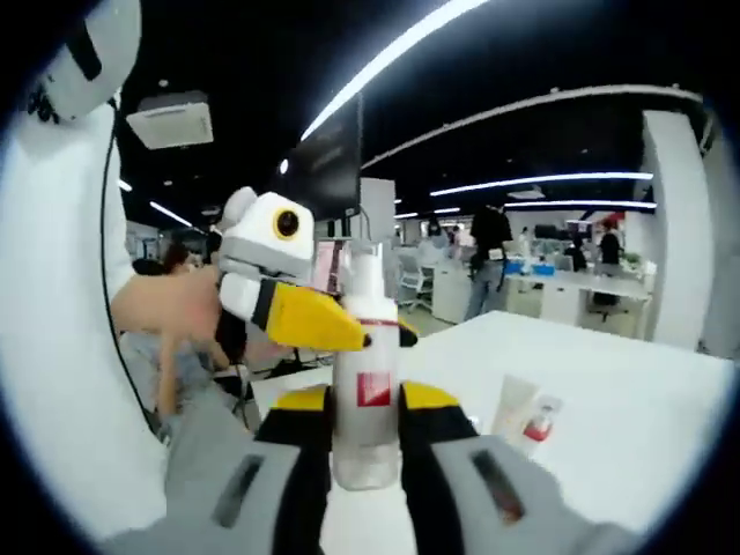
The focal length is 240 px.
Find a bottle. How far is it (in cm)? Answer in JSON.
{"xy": [365, 376], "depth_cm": 10.0}
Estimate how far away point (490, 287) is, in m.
2.312
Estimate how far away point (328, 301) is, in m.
0.104
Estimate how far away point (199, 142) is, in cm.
213.2
